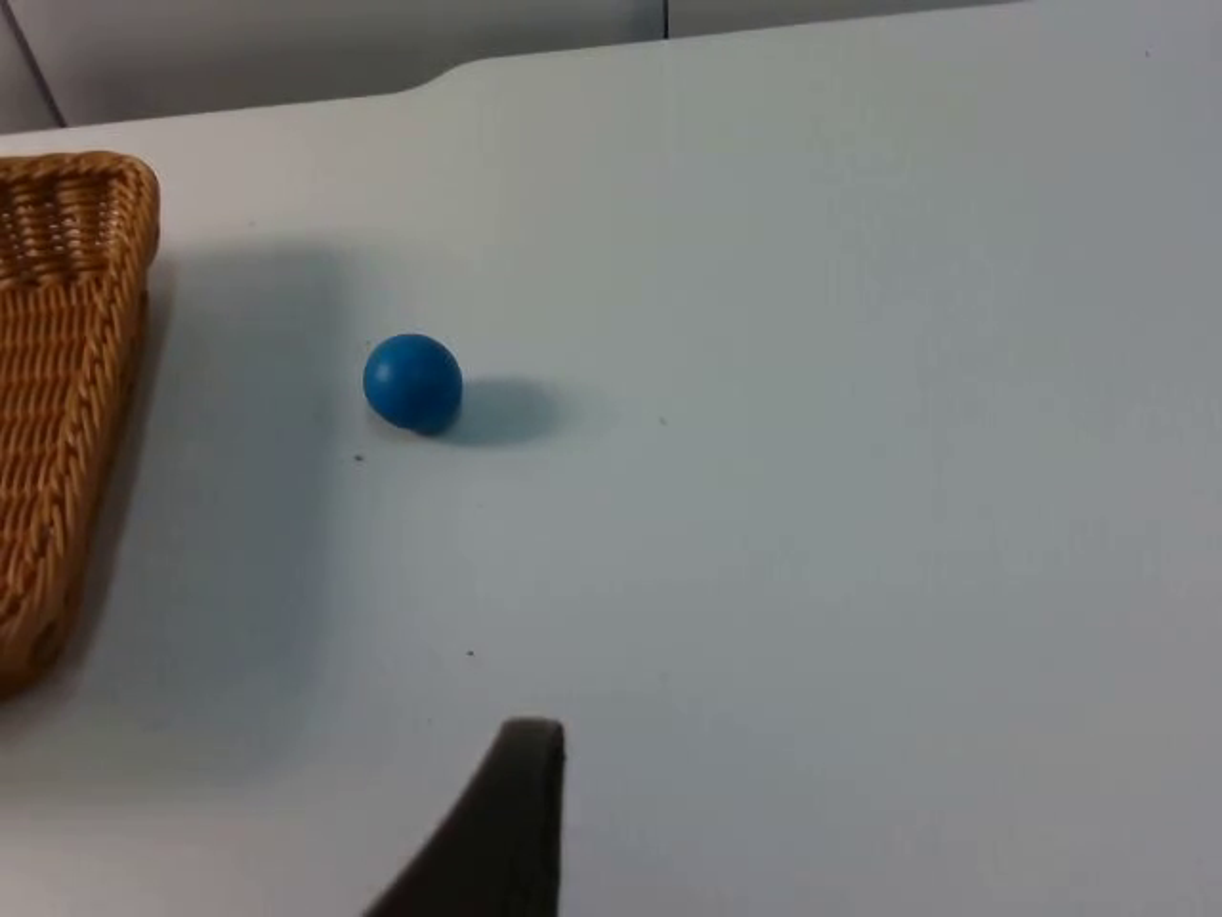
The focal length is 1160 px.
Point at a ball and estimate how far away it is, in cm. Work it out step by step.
Location: (411, 383)
Edges: (363, 384), (463, 384)
Span in the image = 463 - 363 = 100 px
Actual span: about 4.2 cm
Depth = focal length * actual span / span in the image = 1160 * 4.2 / 100 = 48.7 cm
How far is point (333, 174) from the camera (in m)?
0.663
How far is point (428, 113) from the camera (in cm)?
70.0
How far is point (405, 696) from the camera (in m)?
0.434
